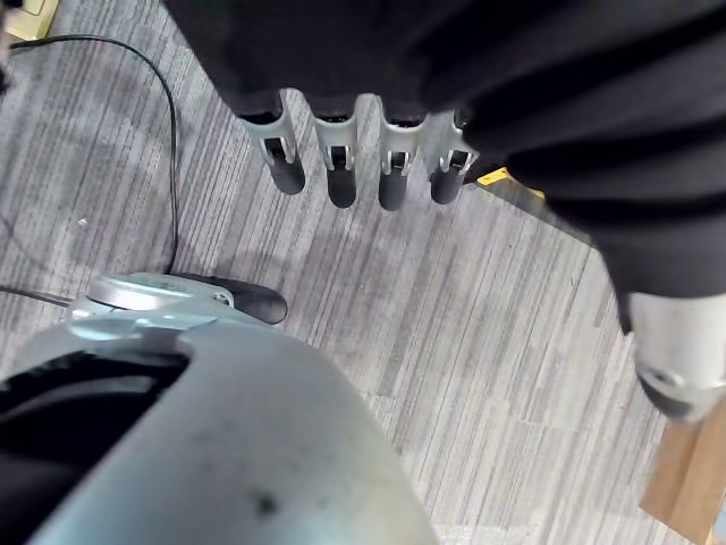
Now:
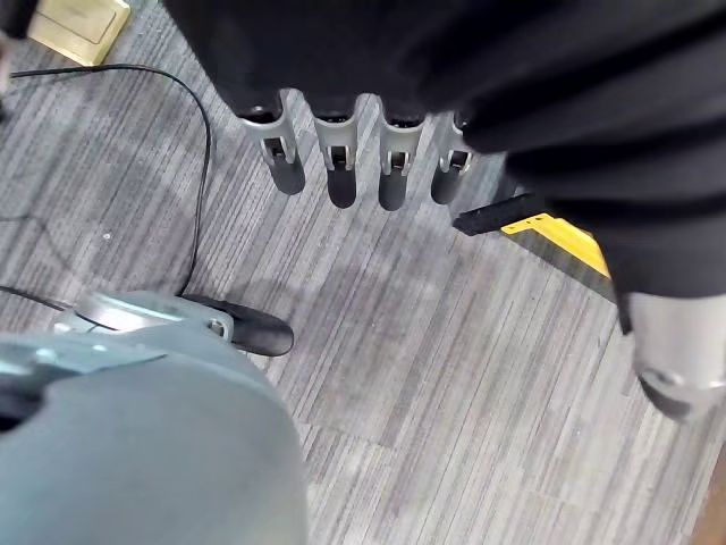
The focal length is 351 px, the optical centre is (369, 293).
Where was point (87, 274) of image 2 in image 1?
[69, 262]
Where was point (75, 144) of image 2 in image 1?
[32, 128]
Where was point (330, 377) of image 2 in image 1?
[326, 339]
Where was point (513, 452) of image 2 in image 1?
[499, 388]
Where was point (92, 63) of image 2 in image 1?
[35, 36]
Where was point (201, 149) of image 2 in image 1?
[165, 121]
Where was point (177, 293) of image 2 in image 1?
[165, 272]
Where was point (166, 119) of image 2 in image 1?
[124, 92]
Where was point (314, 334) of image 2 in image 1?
[306, 300]
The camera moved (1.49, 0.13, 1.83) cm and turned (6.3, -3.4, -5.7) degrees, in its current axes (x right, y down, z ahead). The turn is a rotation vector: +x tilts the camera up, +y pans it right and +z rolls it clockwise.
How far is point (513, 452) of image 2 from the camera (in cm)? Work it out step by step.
Match in image 1: (499, 388)
Lens distortion: small
Corrected for the turn = (499, 388) rotated by (-6.3, 3.4, 5.7) degrees = (516, 448)
Parallax in y = 448 − 452 = -4 px, too small to triangulate
Estimated depth ≈ 75.3 cm
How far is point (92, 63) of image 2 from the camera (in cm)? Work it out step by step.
Match in image 1: (35, 36)
Lens distortion: too large to triangulate
Estimated depth ≈ 48.8 cm
